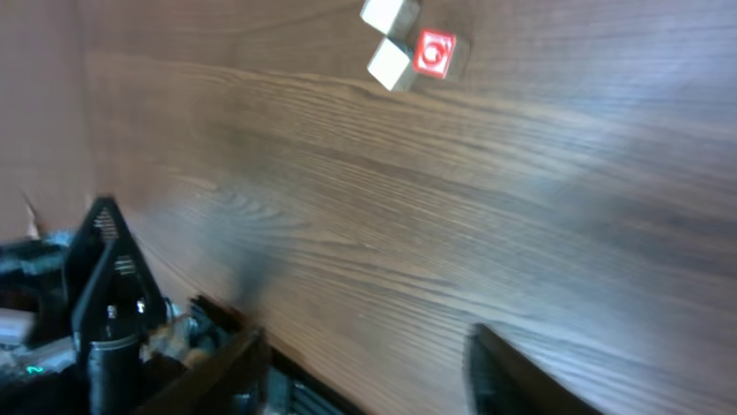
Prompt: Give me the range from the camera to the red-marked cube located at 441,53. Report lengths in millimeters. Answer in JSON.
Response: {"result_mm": 281}

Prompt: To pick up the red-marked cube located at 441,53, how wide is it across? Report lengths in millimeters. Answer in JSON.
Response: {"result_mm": 40}

